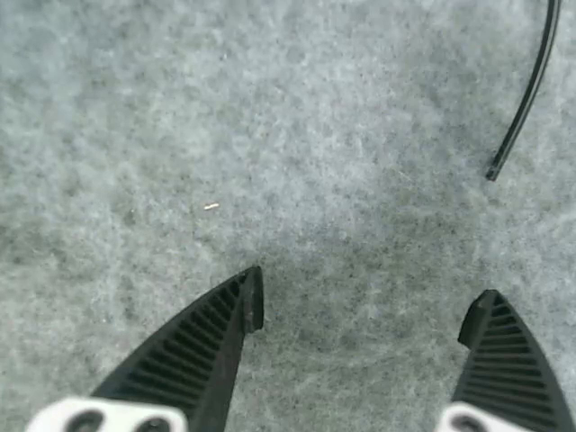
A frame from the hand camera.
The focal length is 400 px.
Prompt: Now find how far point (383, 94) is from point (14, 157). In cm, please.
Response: 11.1

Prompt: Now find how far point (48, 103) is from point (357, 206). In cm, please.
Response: 9.6

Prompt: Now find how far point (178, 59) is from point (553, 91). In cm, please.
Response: 12.6

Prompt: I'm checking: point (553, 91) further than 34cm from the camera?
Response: No

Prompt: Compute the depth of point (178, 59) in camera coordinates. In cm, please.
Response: 12.0

